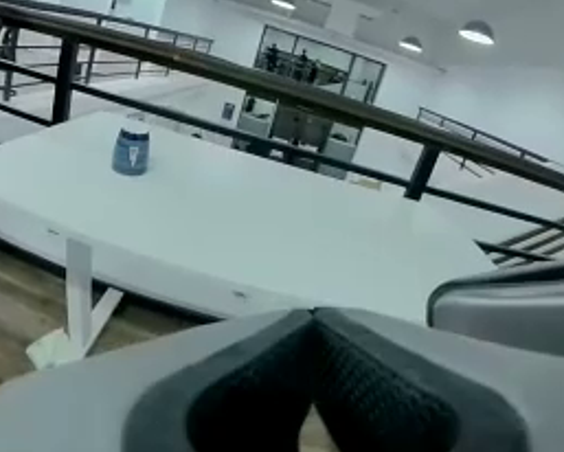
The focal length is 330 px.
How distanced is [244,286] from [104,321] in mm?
943

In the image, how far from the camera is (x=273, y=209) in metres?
0.76

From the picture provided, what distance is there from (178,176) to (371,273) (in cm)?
47.4

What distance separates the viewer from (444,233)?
3.088 ft

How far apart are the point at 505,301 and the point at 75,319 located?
1.16m

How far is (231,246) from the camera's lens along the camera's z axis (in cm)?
58.1

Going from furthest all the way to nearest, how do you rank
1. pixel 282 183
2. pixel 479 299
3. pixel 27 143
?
pixel 282 183 > pixel 27 143 > pixel 479 299

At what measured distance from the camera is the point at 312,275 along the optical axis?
577mm

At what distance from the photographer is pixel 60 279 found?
1.30m

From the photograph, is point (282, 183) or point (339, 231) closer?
point (339, 231)

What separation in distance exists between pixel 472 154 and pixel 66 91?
1.56 metres

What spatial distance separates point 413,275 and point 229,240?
0.38 metres

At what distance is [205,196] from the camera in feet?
2.34

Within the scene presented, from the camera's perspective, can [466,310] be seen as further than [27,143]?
No

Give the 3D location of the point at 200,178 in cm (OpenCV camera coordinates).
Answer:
(-19.3, -10.8, 77.5)

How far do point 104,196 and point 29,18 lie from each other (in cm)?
99.8

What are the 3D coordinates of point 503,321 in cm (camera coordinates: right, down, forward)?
(7.7, 3.7, 10.5)

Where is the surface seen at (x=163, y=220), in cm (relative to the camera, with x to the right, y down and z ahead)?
(-21.0, -0.6, 58.3)

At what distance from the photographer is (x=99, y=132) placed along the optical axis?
81.0 cm

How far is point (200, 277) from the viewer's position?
508mm

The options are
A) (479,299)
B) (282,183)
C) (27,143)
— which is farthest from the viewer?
(282,183)

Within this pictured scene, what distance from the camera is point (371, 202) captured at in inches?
38.92
